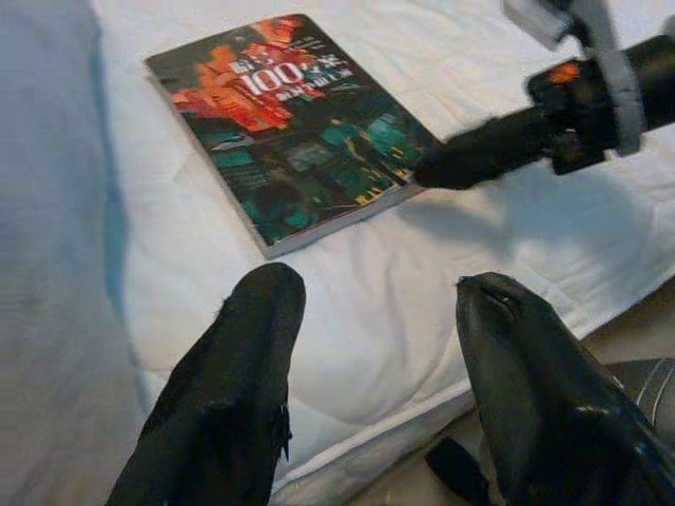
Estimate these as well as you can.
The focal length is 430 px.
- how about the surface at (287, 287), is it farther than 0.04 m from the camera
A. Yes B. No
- A.
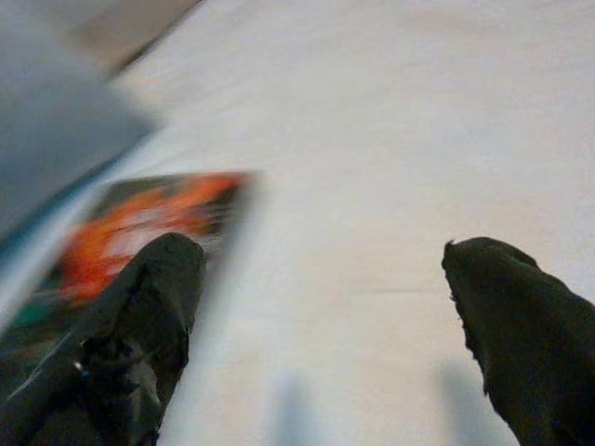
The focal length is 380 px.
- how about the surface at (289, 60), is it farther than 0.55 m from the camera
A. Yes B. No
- B.
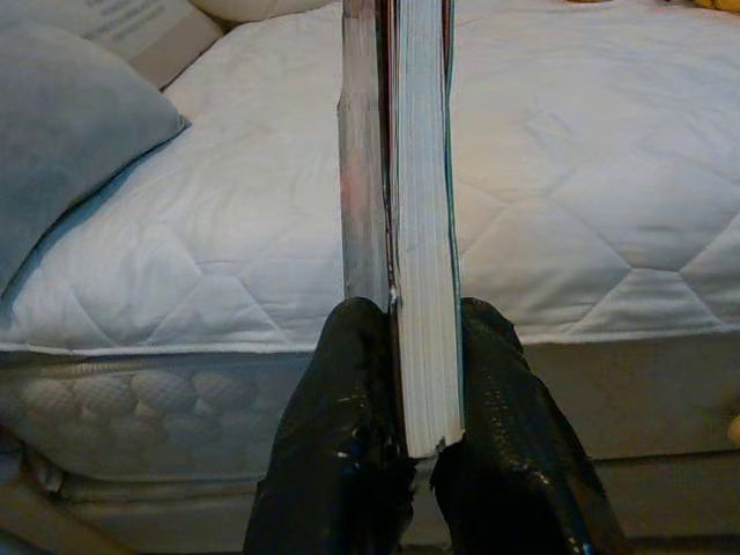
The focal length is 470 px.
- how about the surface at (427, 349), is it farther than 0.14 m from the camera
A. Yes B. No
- B.
